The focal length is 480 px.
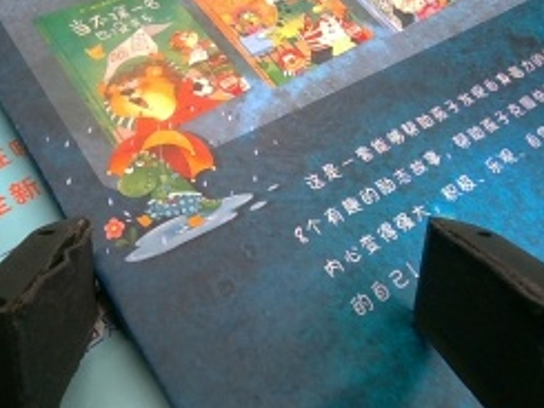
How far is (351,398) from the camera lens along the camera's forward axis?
0.287 feet

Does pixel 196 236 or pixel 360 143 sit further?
pixel 360 143

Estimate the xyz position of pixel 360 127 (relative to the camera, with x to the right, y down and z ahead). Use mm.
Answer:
(21, -18, 121)

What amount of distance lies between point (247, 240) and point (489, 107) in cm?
7.8

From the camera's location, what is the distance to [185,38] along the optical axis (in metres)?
0.129

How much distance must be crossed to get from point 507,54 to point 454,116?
0.034m

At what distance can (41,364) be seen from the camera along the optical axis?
0.204 feet

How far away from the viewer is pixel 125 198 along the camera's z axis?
9.7cm

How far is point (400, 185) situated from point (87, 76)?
78mm

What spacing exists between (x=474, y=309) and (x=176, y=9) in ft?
0.353

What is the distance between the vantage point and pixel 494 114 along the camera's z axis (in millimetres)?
134

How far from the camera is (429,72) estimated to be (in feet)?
0.451

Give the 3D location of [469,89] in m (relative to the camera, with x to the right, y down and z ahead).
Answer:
(0.052, -0.030, 0.137)

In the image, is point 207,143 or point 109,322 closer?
point 109,322

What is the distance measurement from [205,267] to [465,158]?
0.228ft

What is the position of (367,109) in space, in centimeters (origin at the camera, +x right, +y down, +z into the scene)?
(2.3, -2.3, 12.5)

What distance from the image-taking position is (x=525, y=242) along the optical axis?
0.112 m

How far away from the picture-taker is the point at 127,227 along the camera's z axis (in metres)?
0.094

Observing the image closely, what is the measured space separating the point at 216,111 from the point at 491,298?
0.070 meters

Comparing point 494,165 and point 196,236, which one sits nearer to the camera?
point 196,236

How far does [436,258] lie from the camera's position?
0.090m
